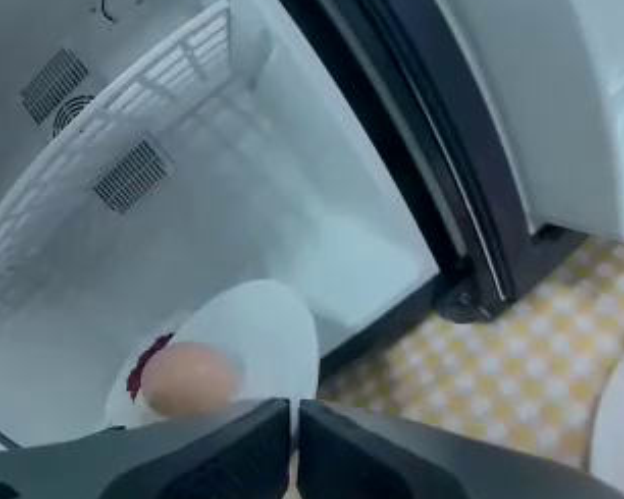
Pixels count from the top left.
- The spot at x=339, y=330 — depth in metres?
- 0.216 meters
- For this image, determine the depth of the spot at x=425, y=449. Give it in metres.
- 0.068 meters
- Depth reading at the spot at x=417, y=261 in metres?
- 0.210 meters
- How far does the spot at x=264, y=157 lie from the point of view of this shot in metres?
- 0.354 meters
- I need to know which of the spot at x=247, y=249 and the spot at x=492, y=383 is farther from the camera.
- The spot at x=247, y=249
